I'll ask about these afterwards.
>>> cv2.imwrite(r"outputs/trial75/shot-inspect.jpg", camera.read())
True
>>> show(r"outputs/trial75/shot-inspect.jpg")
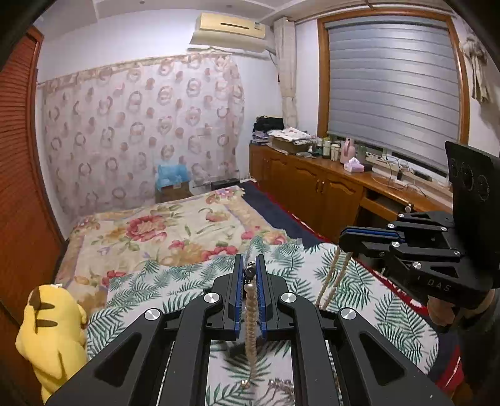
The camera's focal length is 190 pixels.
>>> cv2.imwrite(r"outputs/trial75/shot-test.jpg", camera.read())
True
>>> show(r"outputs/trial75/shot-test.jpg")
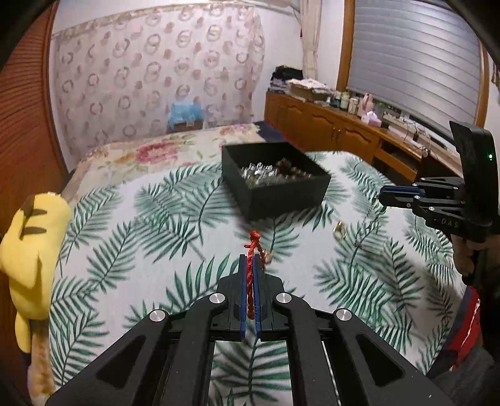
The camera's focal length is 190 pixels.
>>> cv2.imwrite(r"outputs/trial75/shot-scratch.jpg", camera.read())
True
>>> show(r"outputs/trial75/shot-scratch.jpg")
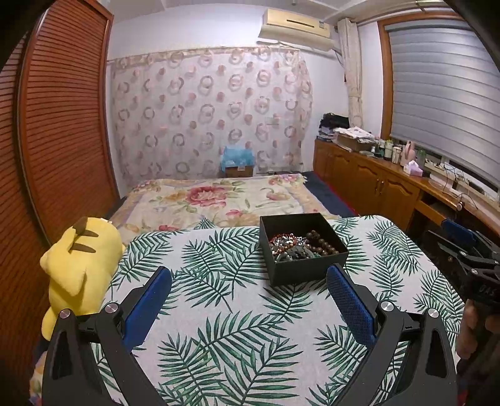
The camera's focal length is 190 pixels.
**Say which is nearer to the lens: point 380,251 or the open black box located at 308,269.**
the open black box located at 308,269

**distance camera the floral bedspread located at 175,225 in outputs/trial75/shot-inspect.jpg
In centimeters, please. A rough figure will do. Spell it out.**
one hundred twelve centimetres

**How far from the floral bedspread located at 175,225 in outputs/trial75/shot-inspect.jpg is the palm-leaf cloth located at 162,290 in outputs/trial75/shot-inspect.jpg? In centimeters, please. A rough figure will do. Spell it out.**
fifty-three centimetres

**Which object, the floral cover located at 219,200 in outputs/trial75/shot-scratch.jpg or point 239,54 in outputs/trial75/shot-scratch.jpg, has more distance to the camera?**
point 239,54 in outputs/trial75/shot-scratch.jpg

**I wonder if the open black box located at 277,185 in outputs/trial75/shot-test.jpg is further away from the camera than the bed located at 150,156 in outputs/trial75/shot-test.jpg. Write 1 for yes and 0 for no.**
0

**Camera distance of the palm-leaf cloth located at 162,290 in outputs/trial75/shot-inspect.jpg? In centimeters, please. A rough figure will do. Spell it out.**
sixty-six centimetres

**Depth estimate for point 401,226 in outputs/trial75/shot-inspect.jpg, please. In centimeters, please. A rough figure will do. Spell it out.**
fourteen centimetres

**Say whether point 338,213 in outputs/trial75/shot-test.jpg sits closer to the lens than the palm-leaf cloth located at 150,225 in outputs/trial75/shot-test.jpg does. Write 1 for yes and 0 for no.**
0

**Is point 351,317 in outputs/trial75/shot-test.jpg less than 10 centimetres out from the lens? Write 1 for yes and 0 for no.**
1

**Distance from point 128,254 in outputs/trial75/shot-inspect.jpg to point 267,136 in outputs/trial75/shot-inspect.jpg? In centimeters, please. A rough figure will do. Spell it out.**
one hundred eighty-two centimetres

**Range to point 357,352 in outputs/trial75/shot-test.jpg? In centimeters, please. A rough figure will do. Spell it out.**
four centimetres

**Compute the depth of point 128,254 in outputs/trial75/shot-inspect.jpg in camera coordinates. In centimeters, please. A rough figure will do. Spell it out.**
eighty-four centimetres

